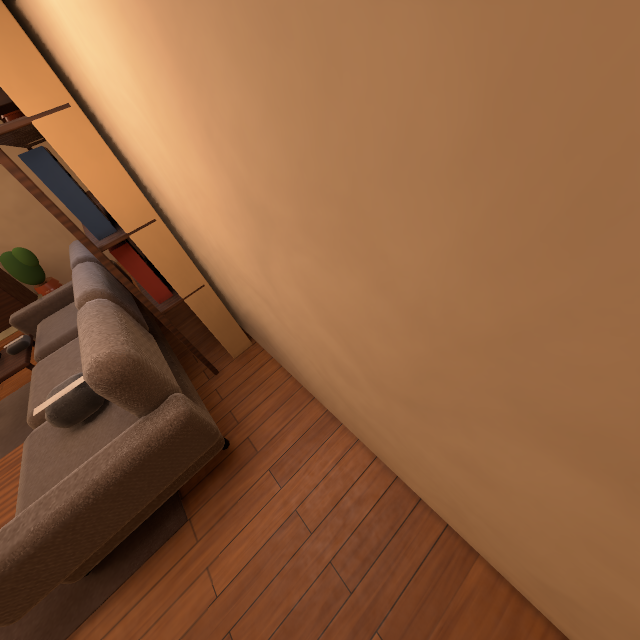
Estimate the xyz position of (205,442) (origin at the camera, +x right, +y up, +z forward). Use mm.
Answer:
(-599, -641, 1418)

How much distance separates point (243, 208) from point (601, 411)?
27.53 inches

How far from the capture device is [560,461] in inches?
14.77

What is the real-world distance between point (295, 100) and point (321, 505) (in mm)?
1661

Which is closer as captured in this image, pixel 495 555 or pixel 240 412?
pixel 495 555

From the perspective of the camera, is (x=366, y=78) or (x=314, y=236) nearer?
(x=366, y=78)

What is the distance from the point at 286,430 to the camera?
177.1 cm

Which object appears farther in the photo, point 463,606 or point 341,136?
point 463,606

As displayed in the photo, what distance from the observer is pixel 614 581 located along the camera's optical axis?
472 millimetres

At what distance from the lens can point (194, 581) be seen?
4.456 feet

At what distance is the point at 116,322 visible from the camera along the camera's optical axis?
1432 millimetres

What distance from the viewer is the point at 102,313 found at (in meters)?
1.473

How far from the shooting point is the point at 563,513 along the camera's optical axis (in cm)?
45.5

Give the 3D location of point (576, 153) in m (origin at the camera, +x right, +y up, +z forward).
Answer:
(0.163, 0.106, 0.172)

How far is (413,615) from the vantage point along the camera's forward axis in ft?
3.549

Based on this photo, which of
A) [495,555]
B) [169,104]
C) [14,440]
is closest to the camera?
[169,104]

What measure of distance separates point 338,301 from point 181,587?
5.713ft

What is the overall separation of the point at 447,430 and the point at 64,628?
2182 millimetres

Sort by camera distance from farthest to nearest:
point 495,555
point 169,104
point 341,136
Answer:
point 495,555 > point 169,104 > point 341,136

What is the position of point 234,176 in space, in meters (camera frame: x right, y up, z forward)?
(-0.180, 0.303, 0.572)

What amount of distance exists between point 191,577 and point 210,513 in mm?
267

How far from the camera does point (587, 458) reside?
1.095 ft

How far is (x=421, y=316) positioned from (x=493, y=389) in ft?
0.466
